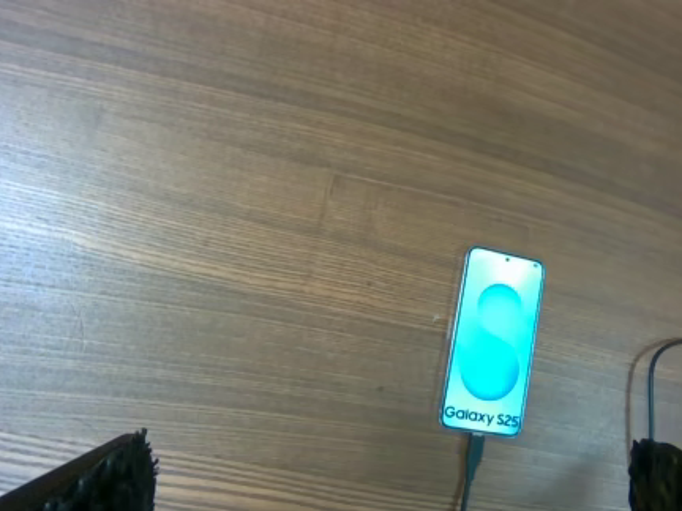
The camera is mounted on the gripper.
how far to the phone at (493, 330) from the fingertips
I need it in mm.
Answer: The phone at (493, 330) is 329 mm away.
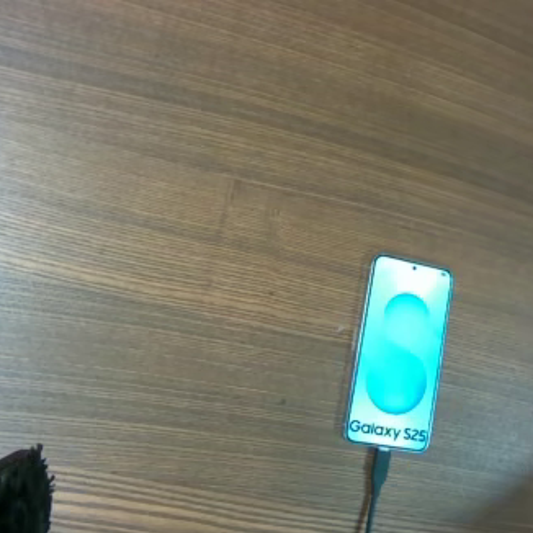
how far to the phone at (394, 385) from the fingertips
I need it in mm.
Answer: The phone at (394, 385) is 326 mm away.
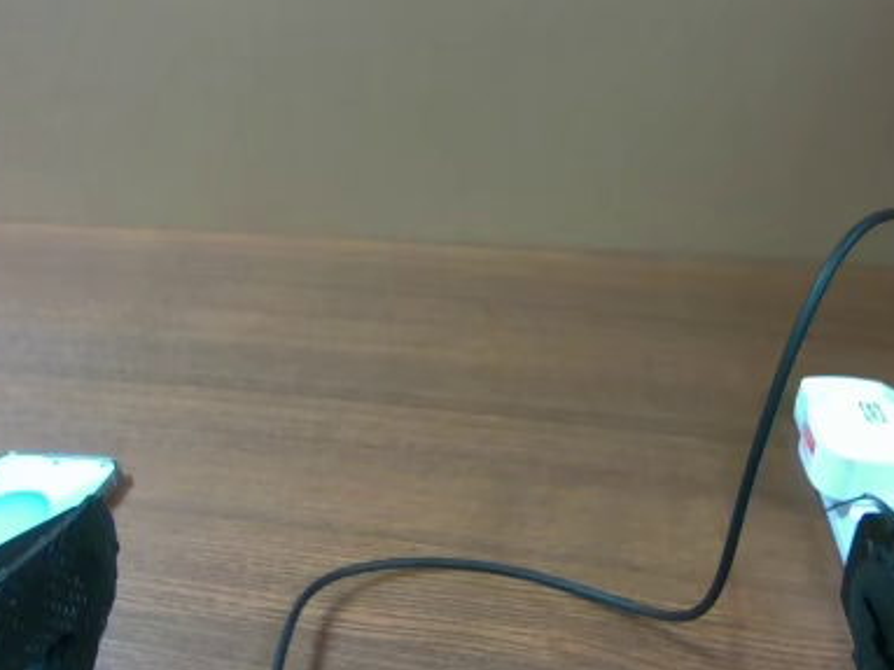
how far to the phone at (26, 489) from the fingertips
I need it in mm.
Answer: The phone at (26, 489) is 356 mm away.
